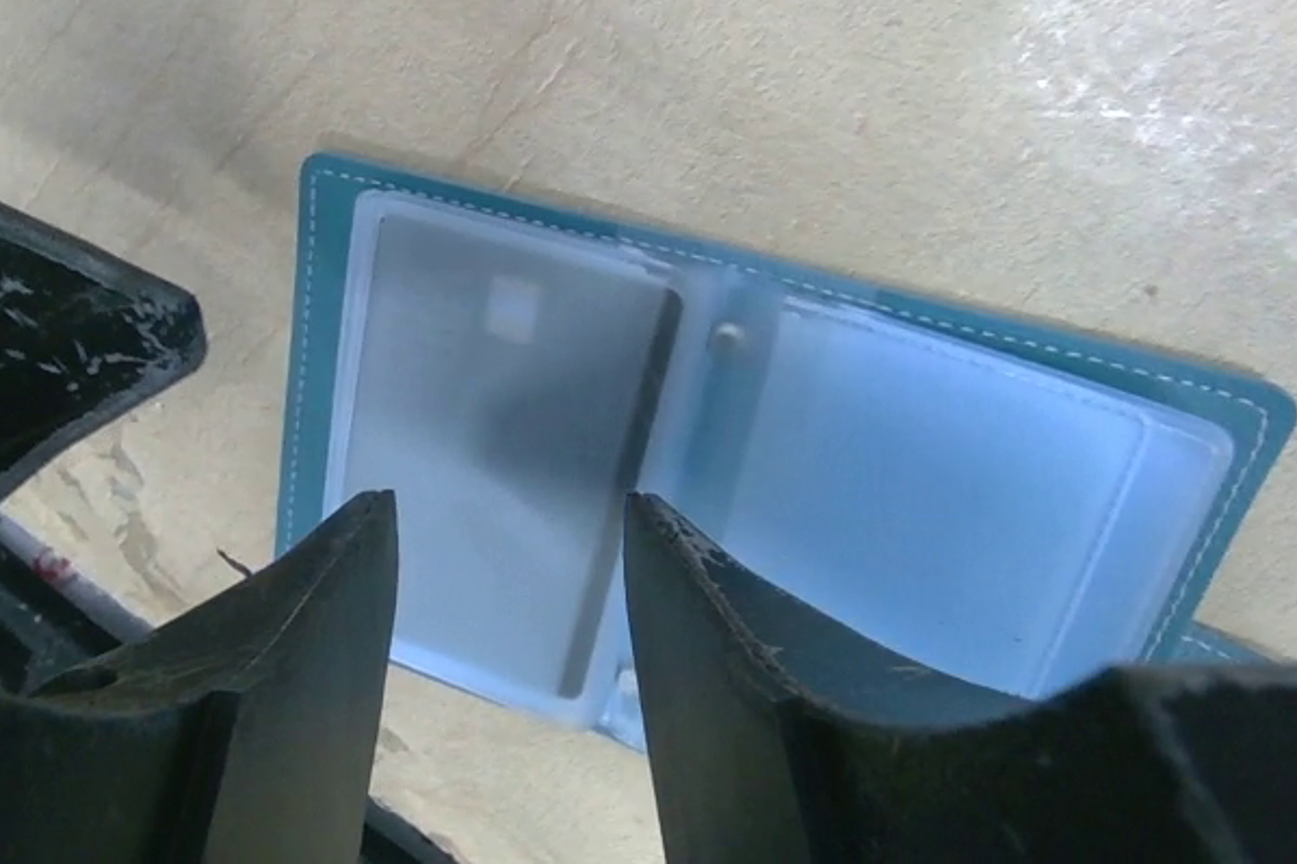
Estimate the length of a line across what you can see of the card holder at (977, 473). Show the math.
Physical size ~ 16.1 cm
Edge pixels: (288, 401), (1187, 618)
Size in the image = sqrt((1187 - 288)**2 + (618 - 401)**2) = 925 px
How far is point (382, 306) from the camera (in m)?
0.172
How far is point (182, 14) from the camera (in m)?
0.172
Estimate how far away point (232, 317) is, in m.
0.190
